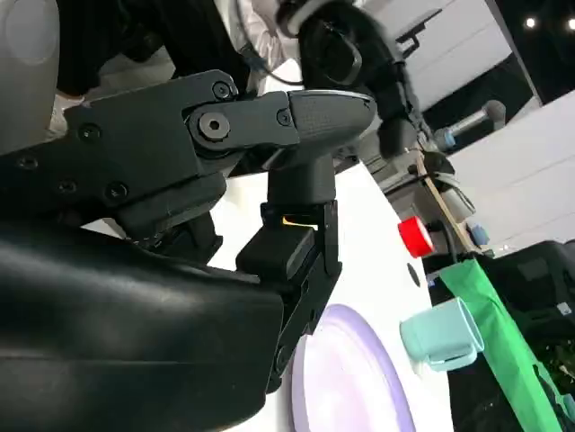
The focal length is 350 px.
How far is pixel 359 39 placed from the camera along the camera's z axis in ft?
0.820

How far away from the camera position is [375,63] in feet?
0.819

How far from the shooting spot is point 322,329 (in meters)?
0.333

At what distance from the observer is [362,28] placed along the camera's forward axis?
0.248 m
